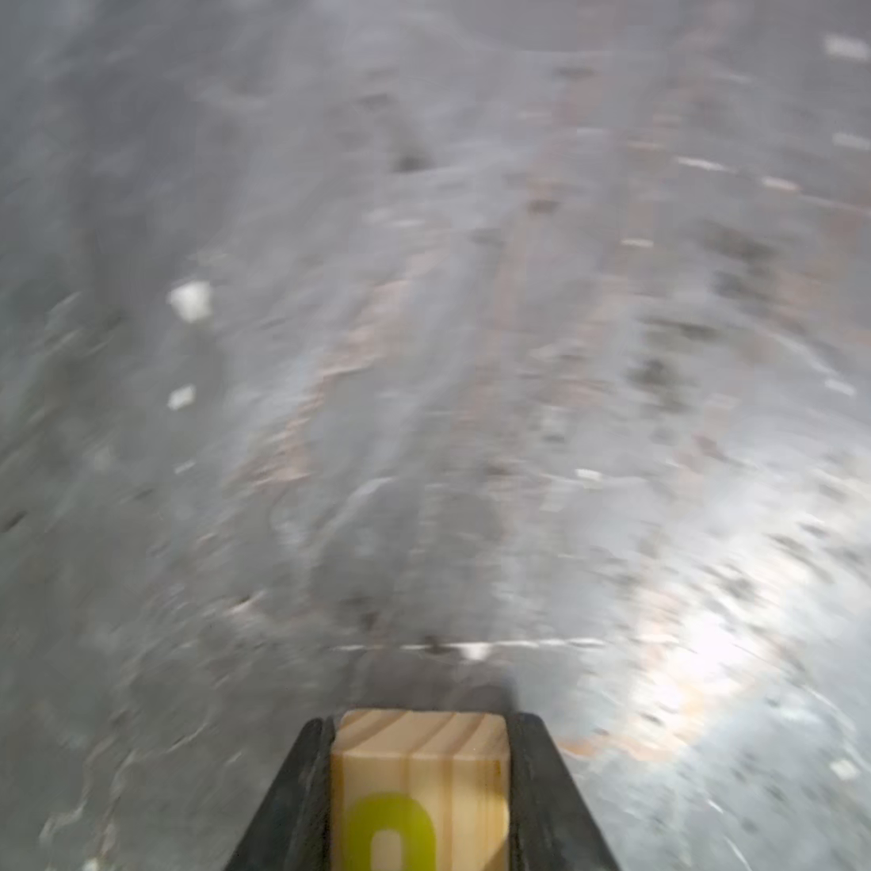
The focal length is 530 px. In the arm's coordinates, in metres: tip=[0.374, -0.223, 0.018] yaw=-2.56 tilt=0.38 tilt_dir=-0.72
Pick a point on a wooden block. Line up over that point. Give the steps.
Wooden block: pixel (417, 767)
Going straight down, the gripper lands at: (423, 754)
Offset right in the image: about 0.001 m
Offset up in the image: about 0.007 m, after correcting for the viewing angle (in raw pixels, the point is below the landing spot)
Image right, in the arm's axes = (cos(yaw), sin(yaw)) = (cos(-2.56), sin(-2.56)) = (-0.836, -0.549)
Image up, in the arm's axes = (-sin(yaw), cos(yaw)) = (0.549, -0.836)
Move = offset right * image right + offset up * image up = 0.001 * (-0.836, -0.549) + 0.007 * (0.549, -0.836) = (0.003, -0.006) m
Target = tip + move = (0.374, -0.223) + (0.003, -0.006) = (0.377, -0.229) m
Distance to move = sqrt(0.003^2 + (-0.006)^2) = 0.007 m
Lined up already (within 0.02 m)? 0.007 < 0.02, so yes
